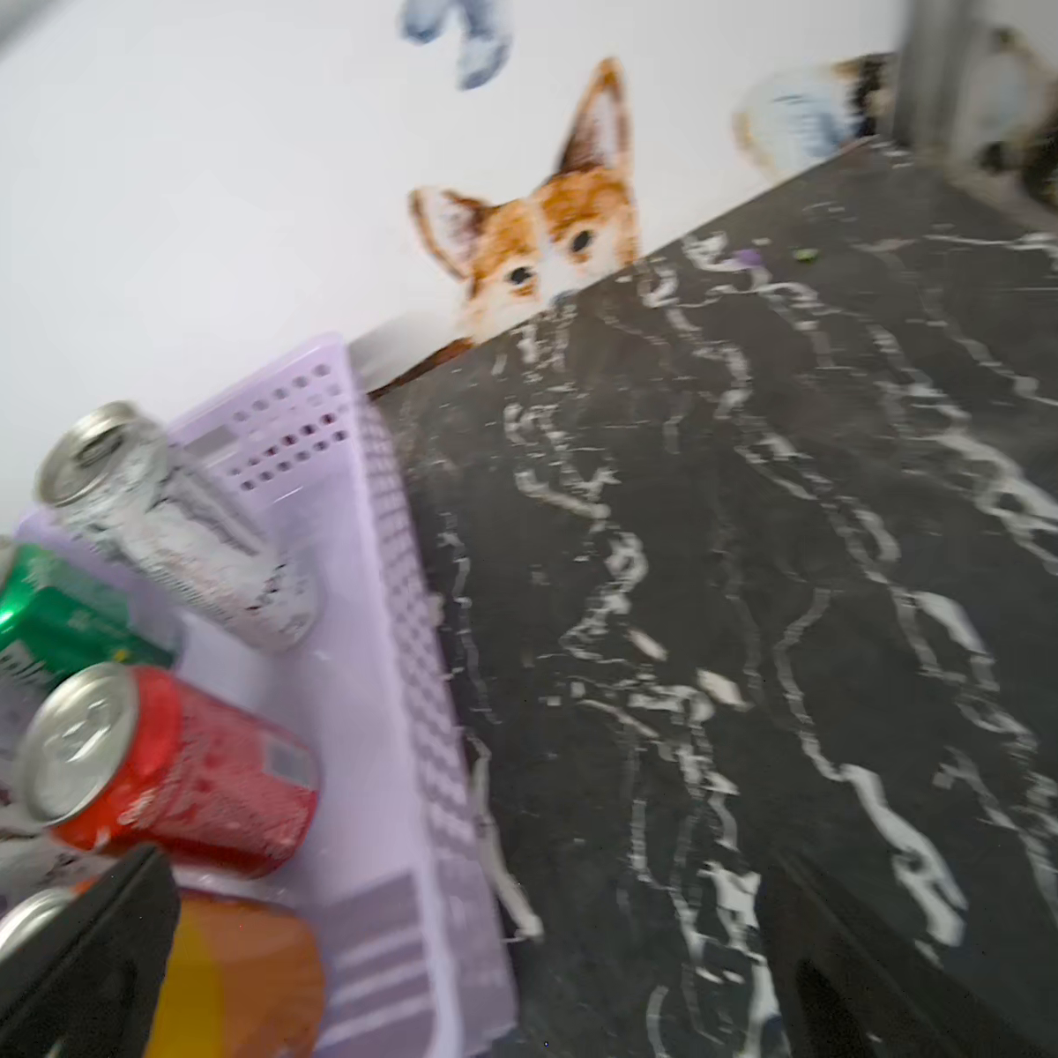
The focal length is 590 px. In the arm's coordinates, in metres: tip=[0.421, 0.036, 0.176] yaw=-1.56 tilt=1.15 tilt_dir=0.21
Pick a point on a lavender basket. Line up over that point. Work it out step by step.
Lavender basket: pixel (383, 879)
Spot straight below the gripper: (642, 954)
Error right in the image ≈ -0.110 m
Error up in the image ≈ 0.028 m
Image right, in the arm's axes = (cos(yaw), sin(yaw)) = (cos(-1.56), sin(-1.56)) = (0.011, -1.000)
Image up, in the arm's axes = (-sin(yaw), cos(yaw)) = (1.000, 0.011)
Move = error right * image right + error up * image up = -0.110 * (0.011, -1.000) + 0.028 * (1.000, 0.011) = (0.027, 0.110) m
New position = tip + move = (0.421, 0.036) + (0.027, 0.110) = (0.448, 0.146) m
Length of the move = sqrt(0.027^2 + 0.110^2) = 0.113 m
Already lined up (within 0.02 m)? 0.113 >= 0.02, so no
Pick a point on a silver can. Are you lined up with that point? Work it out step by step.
Silver can: pixel (124, 490)
Spot straight below the gripper: (642, 954)
Error right in the image ≈ -0.166 m
Error up in the image ≈ 0.146 m
Image right, in the arm's axes = (cos(yaw), sin(yaw)) = (cos(-1.56), sin(-1.56)) = (0.011, -1.000)
Image up, in the arm's axes = (-sin(yaw), cos(yaw)) = (1.000, 0.011)
Move = error right * image right + error up * image up = -0.166 * (0.011, -1.000) + 0.146 * (1.000, 0.011) = (0.144, 0.168) m
New position = tip + move = (0.421, 0.036) + (0.144, 0.168) = (0.565, 0.204) m
Length of the move = sqrt(0.144^2 + 0.168^2) = 0.221 m
Lined up (within 0.02 m)? 0.221 >= 0.02, so no
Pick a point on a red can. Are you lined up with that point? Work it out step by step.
Red can: pixel (142, 762)
Spot straight below the gripper: (642, 954)
Error right in the image ≈ -0.147 m
Error up in the image ≈ 0.049 m
Image right, in the arm's axes = (cos(yaw), sin(yaw)) = (cos(-1.56), sin(-1.56)) = (0.011, -1.000)
Image up, in the arm's axes = (-sin(yaw), cos(yaw)) = (1.000, 0.011)
Move = error right * image right + error up * image up = -0.147 * (0.011, -1.000) + 0.049 * (1.000, 0.011) = (0.047, 0.148) m
New position = tip + move = (0.421, 0.036) + (0.047, 0.148) = (0.468, 0.184) m
Length of the move = sqrt(0.047^2 + 0.148^2) = 0.155 m
Lined up (within 0.02 m)? 0.155 >= 0.02, so no
